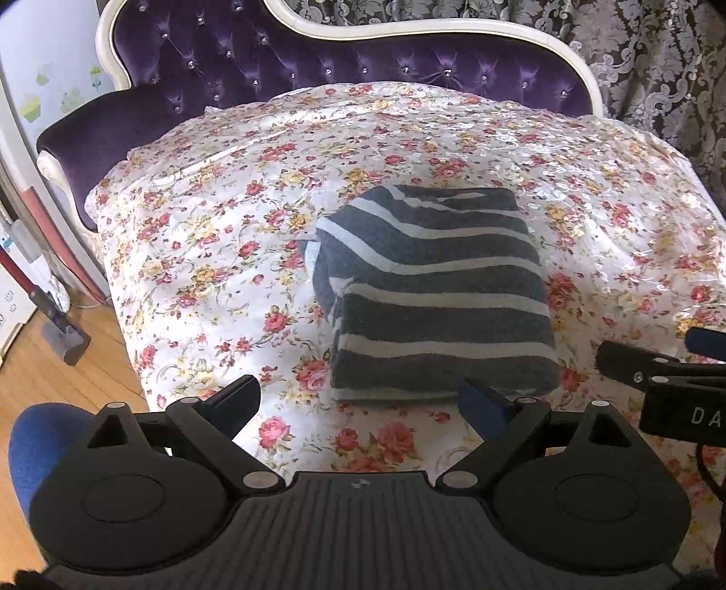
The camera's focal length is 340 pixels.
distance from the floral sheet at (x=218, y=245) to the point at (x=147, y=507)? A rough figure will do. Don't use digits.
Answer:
Thirty-seven centimetres
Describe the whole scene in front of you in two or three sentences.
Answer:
A bed with a tufted purple headboard and a white flowery sheet fills most of the view, with a grey-and-white striped piece of cloth lying folded on it. Black gripper fingers reach in from the bottom edge, and part of another black device shows at the right. A wooden floor is visible on the left, and a patterned dark curtain hangs behind the bed.
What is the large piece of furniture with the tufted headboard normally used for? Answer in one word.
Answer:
Sleeping
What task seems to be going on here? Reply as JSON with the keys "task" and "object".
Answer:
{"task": "folding", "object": "striped cloth"}
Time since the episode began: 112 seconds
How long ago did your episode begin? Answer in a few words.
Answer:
112 seconds ago
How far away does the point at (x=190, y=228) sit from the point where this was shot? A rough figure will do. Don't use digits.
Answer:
Thirty-nine centimetres
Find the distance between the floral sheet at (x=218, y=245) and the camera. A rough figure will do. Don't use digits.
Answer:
Thirty-seven centimetres
